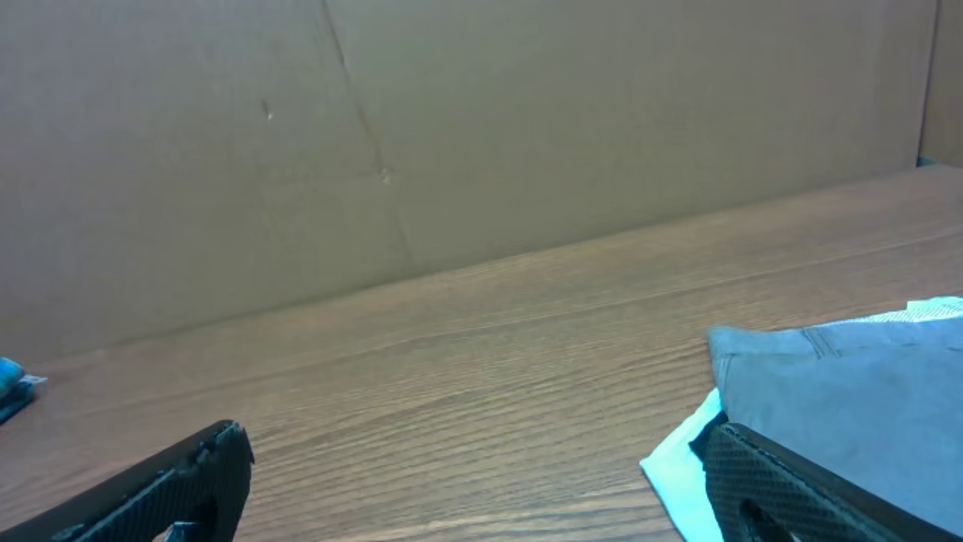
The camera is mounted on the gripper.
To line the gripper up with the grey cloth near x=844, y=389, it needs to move 24 centimetres right.
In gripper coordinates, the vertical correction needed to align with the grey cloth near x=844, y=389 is 13 centimetres down.
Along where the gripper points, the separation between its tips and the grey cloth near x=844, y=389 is 18 centimetres.
